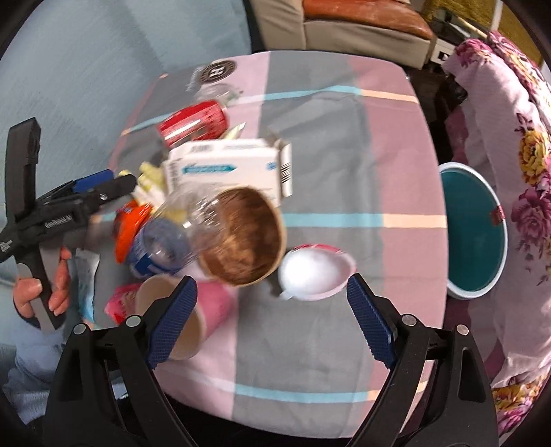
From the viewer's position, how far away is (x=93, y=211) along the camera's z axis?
5.10 inches

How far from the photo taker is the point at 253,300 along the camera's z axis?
22.0 cm

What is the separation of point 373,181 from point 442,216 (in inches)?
4.10

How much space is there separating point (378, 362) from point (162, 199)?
328 millimetres

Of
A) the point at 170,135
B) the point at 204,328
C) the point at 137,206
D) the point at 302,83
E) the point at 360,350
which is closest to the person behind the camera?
the point at 204,328

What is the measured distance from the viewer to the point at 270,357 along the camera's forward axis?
0.20m

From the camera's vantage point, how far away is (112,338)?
0.184 ft

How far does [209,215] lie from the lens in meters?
0.19

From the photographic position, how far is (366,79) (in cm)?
27.4

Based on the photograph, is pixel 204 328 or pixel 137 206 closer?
pixel 204 328

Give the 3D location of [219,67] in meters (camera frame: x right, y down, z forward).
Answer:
(-0.111, -0.328, 0.351)

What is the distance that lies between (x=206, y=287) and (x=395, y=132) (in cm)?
31.0

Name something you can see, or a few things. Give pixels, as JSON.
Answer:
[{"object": "teal bin", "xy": [472, 234]}]

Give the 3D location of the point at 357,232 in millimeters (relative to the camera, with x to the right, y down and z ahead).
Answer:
(94, 11, 218)

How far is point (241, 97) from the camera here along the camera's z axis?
30.6cm

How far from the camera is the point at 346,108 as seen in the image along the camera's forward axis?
0.26 m

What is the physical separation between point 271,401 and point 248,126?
366 mm

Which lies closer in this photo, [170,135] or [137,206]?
[170,135]
